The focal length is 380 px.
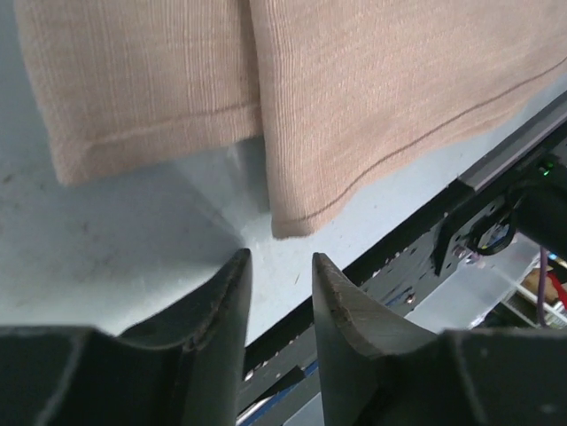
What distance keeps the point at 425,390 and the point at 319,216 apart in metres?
0.10

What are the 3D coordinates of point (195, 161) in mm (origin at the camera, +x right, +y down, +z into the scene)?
(-25, -15, 110)

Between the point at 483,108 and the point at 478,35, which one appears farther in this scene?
the point at 483,108

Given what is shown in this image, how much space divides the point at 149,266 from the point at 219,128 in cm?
5.1

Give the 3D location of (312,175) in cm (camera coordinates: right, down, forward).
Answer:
(0.9, -1.2, 12.5)

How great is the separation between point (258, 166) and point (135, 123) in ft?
0.15

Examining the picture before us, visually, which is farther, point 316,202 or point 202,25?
point 316,202

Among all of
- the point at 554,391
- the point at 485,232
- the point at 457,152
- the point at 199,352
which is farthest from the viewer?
the point at 485,232

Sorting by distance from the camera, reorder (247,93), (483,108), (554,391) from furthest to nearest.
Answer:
(483,108), (247,93), (554,391)

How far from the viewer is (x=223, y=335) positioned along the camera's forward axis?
0.09m

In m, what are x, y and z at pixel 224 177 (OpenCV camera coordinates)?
(-0.019, -0.011, 0.120)

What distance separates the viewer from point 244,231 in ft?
0.47

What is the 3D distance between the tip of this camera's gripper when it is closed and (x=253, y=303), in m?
0.04

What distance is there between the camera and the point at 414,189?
0.699ft

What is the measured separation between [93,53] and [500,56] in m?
0.17

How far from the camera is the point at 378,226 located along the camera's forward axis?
212 mm

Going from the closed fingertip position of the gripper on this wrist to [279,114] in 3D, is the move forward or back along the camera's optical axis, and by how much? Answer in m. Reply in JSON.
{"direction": "back", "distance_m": 0.043}

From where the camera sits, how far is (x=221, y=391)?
8.3 centimetres

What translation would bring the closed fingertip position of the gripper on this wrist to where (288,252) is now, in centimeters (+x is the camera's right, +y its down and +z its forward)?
(0.4, -0.1, 2.1)

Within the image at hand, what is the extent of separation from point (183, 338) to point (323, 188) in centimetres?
8.0

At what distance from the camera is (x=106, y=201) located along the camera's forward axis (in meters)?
0.10

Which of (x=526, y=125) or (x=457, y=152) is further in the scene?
(x=526, y=125)

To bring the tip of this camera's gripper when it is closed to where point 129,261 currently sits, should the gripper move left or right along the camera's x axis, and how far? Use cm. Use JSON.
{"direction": "left", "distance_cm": 4.6}

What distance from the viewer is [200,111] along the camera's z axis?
101 mm

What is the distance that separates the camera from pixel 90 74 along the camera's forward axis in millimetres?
80

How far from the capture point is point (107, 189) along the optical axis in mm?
98

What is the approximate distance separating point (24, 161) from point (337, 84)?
86mm
